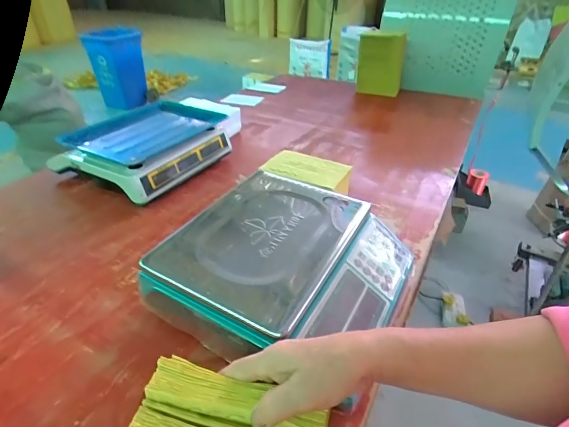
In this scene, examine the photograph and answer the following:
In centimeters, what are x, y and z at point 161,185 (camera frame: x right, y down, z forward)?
(-26.0, -5.8, 72.4)

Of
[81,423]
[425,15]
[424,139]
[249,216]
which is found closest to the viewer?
[81,423]

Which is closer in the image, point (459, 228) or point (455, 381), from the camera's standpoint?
point (455, 381)

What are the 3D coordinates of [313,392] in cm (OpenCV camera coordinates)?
(2.3, 14.3, 27.4)

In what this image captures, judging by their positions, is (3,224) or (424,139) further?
(424,139)

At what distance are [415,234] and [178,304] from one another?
0.452m

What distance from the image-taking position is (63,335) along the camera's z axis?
478mm

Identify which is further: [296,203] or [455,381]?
[296,203]

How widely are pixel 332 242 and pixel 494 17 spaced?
1.489 m

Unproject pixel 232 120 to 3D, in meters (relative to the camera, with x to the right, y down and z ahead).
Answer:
(-0.151, -0.267, 0.988)

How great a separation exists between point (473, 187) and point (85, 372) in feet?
6.920

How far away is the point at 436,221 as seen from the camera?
27.32 inches

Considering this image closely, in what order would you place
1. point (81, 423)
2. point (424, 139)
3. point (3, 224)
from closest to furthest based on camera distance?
point (81, 423) → point (3, 224) → point (424, 139)

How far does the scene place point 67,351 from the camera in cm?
45.9

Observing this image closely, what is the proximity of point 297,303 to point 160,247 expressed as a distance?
20.9 centimetres

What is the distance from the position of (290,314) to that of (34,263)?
1.551 feet

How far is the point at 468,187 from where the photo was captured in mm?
1989

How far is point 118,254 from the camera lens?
1.992 ft

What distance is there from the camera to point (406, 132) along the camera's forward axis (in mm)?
1157

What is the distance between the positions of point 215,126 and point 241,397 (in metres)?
0.684

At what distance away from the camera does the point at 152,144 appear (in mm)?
730

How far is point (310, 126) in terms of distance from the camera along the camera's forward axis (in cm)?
108.9

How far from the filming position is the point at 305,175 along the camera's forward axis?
0.644 meters
